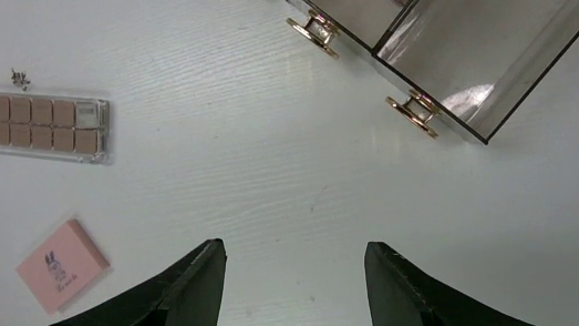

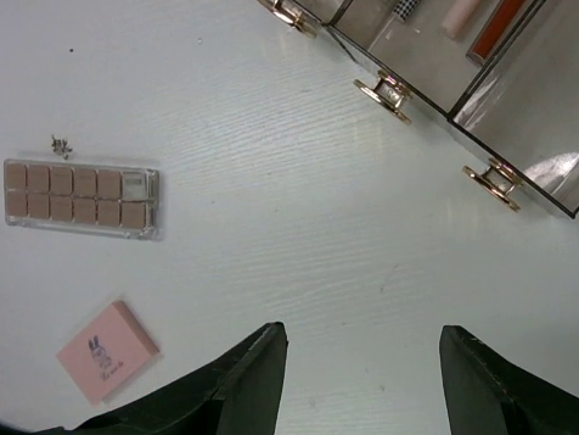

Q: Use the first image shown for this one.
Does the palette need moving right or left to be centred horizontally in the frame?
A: right
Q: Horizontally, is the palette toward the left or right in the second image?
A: left
